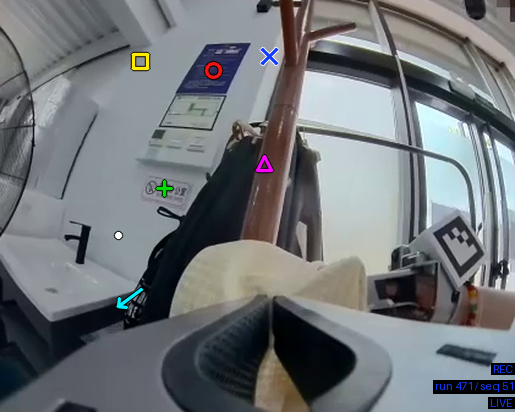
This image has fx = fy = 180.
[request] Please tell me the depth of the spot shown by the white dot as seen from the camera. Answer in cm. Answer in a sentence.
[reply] The depth of the spot shown by the white dot is 76.0 cm.
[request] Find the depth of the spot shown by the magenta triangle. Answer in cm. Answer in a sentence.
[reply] As far as I can tell, the spot shown by the magenta triangle is 17.6 cm from the camera.
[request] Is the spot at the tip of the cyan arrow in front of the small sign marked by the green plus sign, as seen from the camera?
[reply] Yes.
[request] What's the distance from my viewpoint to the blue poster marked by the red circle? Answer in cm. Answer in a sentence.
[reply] The camera's distance to the blue poster marked by the red circle comes out to 86.3 cm.
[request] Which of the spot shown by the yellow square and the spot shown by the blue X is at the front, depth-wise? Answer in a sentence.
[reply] Looking at the spot shown by the yellow square and the spot shown by the blue X, the camera sits closer to the spot shown by the blue X.
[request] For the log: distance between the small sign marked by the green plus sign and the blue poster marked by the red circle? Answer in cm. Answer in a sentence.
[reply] The Euclidean distance from the small sign marked by the green plus sign to the blue poster marked by the red circle measures 68.7 cm.
